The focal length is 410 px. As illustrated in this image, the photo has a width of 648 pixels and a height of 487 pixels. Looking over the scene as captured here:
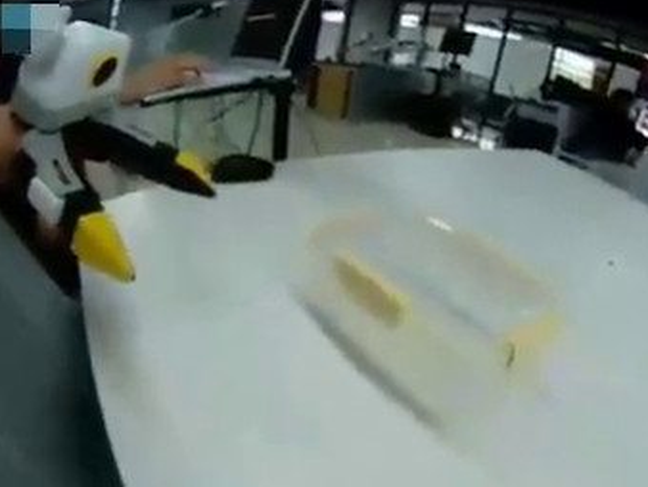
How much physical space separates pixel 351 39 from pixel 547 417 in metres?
5.801

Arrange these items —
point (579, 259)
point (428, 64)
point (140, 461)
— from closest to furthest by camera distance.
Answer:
point (140, 461) < point (579, 259) < point (428, 64)

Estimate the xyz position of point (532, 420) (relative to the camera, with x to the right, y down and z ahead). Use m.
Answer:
(0.139, 0.118, 0.229)

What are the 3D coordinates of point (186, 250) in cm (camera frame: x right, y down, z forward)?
(-14.8, 0.2, 42.3)

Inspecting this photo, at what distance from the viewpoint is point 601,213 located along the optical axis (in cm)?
66.6

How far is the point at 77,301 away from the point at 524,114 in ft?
11.812

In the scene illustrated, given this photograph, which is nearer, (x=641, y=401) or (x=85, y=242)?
(x=85, y=242)

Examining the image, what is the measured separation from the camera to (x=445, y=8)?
477.4 centimetres

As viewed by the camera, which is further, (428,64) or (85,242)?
(428,64)

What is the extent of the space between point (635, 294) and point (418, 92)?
5.015m

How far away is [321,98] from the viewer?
4.942m

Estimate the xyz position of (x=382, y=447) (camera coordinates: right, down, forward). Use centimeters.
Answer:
(3.1, 12.0, 21.6)

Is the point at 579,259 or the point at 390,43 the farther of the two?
the point at 390,43

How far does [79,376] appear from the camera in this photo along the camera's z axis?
26.6 cm

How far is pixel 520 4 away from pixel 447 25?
1.022 m

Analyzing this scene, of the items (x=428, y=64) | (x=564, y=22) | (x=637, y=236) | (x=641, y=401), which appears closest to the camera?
(x=641, y=401)

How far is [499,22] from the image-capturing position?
4.370 metres

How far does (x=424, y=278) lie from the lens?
0.387 meters

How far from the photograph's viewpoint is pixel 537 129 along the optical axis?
2.805 m

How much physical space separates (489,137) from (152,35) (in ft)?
14.701

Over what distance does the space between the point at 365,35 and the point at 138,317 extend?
224.67 inches

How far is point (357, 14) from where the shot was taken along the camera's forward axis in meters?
5.104

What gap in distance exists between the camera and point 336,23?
5111mm
